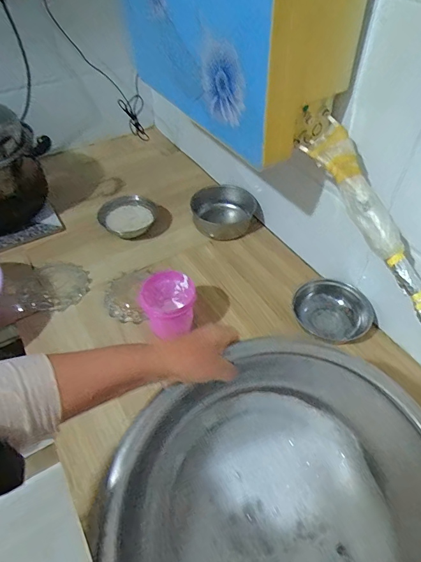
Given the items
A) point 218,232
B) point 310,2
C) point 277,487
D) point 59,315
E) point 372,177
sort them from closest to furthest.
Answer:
point 310,2 < point 277,487 < point 372,177 < point 59,315 < point 218,232

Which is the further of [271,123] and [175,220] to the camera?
[175,220]

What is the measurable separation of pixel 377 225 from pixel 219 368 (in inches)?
11.94

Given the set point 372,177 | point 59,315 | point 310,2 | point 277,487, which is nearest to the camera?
point 310,2

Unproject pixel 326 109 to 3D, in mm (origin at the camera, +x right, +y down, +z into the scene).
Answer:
(176, -260, 579)

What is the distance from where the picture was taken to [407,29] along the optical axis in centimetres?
45.7

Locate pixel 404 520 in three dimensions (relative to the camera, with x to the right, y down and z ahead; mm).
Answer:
(234, 289, 461)

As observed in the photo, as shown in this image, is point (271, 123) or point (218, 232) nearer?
point (271, 123)

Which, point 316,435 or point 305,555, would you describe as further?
point 316,435

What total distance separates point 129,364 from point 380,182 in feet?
1.55

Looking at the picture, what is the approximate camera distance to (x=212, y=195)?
946 millimetres

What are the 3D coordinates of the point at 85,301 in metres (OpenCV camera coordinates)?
(-0.252, 0.042, 0.767)

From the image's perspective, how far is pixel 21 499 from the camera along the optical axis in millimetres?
1075

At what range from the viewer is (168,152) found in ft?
3.94

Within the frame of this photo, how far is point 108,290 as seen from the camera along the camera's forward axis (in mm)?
769

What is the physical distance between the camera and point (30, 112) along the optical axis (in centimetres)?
114.3

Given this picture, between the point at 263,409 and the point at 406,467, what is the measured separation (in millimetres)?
182

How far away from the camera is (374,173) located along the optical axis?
59.5cm

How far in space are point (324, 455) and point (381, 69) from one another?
0.52 meters

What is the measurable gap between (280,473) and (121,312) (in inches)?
15.85

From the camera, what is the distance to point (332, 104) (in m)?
0.59

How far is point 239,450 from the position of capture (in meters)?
0.50

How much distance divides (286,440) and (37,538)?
0.94m
